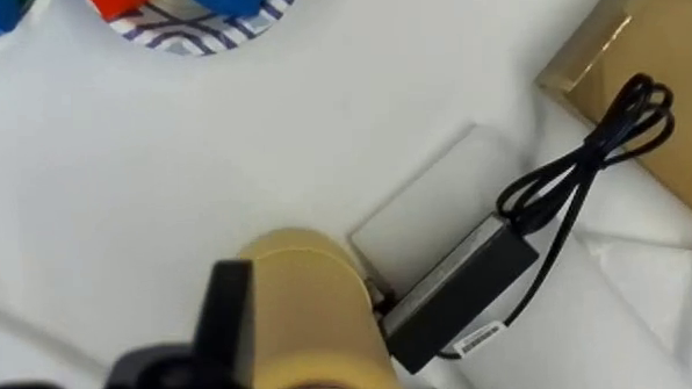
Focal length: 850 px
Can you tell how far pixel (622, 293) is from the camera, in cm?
60.1 cm.
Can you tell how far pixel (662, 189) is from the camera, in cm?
59.4 cm.
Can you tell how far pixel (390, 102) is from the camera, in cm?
56.0 cm.
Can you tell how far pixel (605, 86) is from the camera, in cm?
57.3 cm.
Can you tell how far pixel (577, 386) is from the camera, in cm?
57.0 cm.
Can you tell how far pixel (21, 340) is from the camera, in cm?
56.2 cm.
